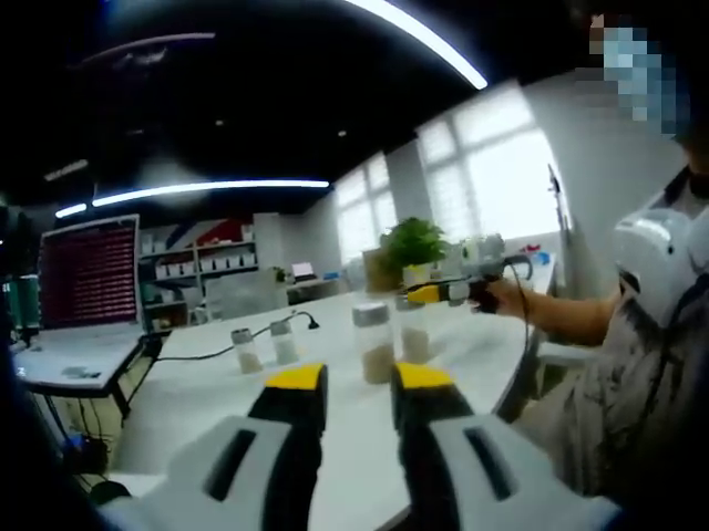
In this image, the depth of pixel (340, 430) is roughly 21.8 centimetres.
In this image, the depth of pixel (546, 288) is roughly 61.1 centimetres.
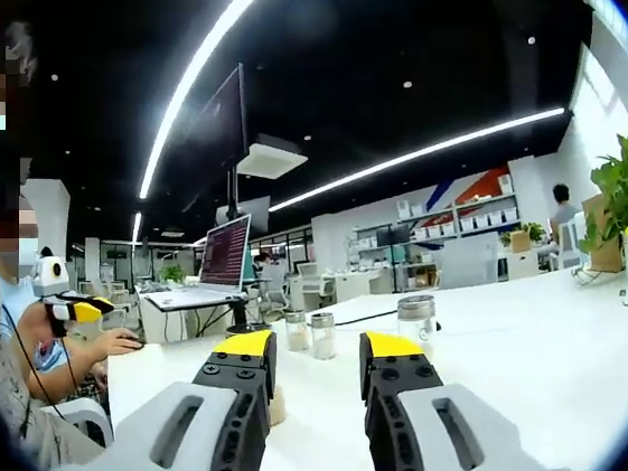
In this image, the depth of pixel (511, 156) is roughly 347.0 centimetres.
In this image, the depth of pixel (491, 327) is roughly 37.2 centimetres.
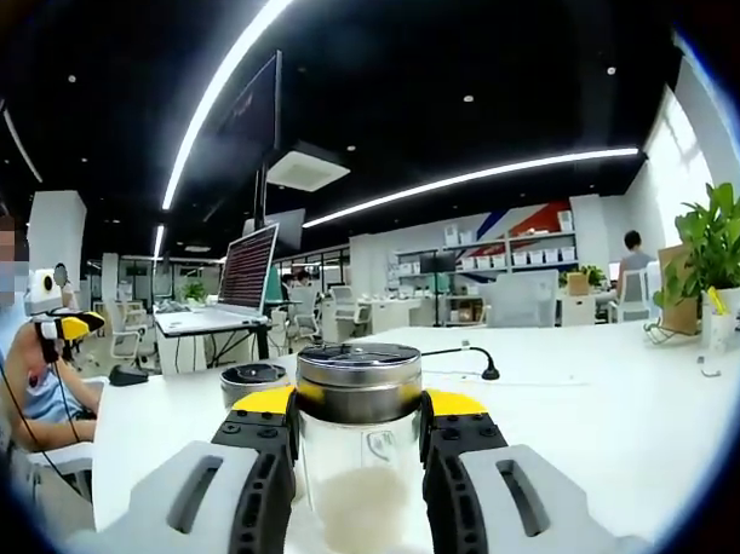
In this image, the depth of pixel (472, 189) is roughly 436.5 centimetres.
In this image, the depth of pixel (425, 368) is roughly 55.3 centimetres.
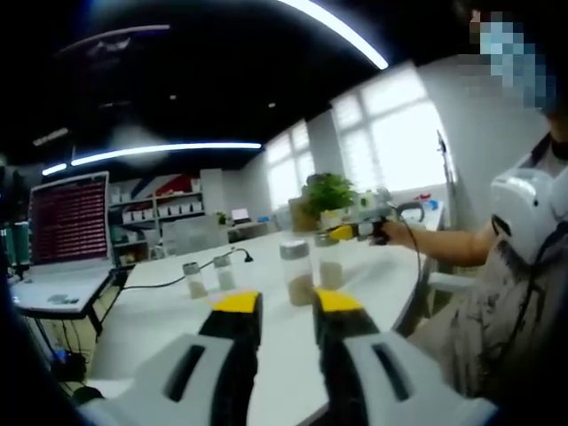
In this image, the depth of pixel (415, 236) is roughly 34.7 centimetres.
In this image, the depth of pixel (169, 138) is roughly 305.7 centimetres.
